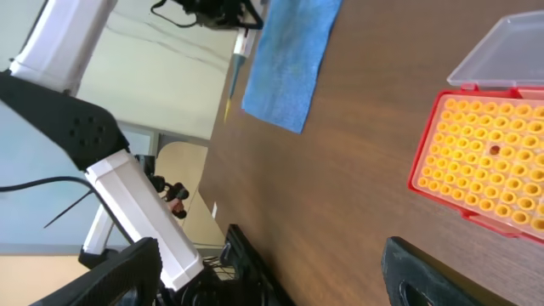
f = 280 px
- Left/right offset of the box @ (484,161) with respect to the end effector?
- 14.5 cm right
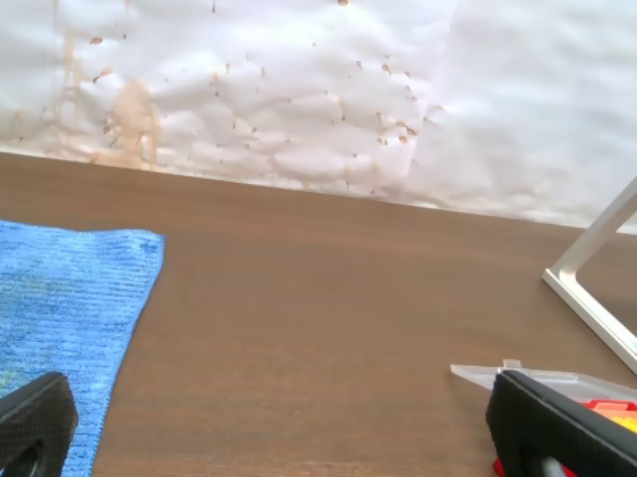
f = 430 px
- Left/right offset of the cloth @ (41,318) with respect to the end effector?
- 18.9 cm left
